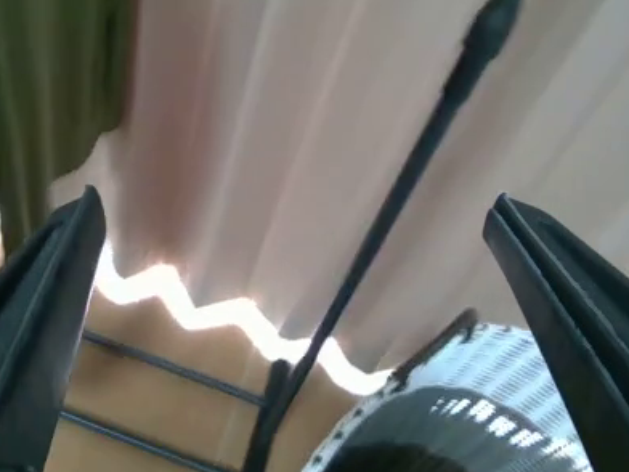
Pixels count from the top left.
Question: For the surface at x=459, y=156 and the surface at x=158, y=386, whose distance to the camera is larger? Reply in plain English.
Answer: The surface at x=158, y=386 is more distant.

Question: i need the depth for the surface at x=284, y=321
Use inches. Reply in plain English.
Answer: Its depth is about 42.2 in.

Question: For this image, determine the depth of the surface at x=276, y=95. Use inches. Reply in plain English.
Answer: It's roughly 29.6 in from the lens.

